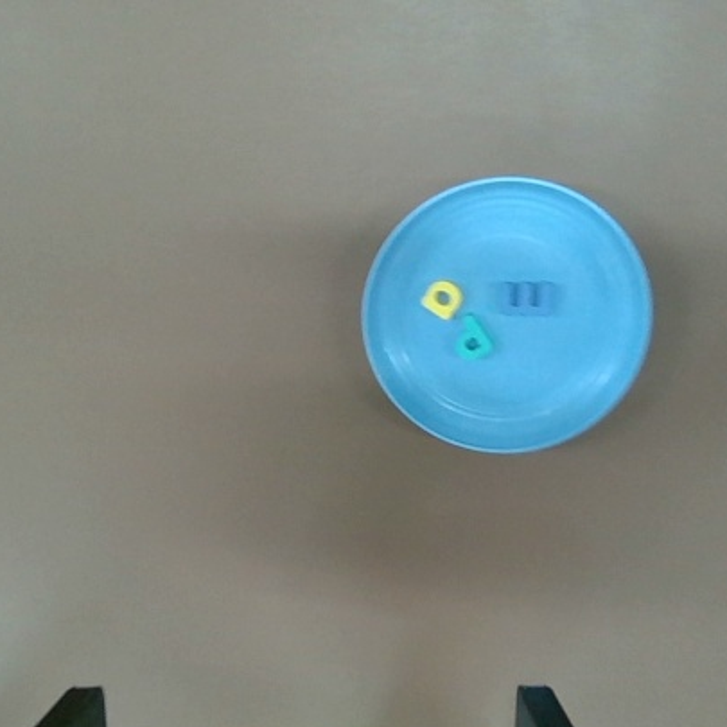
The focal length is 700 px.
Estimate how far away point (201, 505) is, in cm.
63.3
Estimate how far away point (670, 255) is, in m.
0.467
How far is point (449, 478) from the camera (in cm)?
57.1
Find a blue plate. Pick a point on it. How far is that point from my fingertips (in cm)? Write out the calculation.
Where the fingertips would meet: pixel (313, 701), depth ≈ 16.4 cm
Blue plate: pixel (514, 368), depth ≈ 51.5 cm
Ahead = object depth − fingertip depth = 51.5 − 16.4 = 35.1 cm
Right of the fingertips ≈ 12.7 cm
Down from the fingertips ≈ -11.4 cm
Distance = √(ahead² + right² + down²) = √(35.1² + 12.7² + (-11.4)²) = 39.0 cm
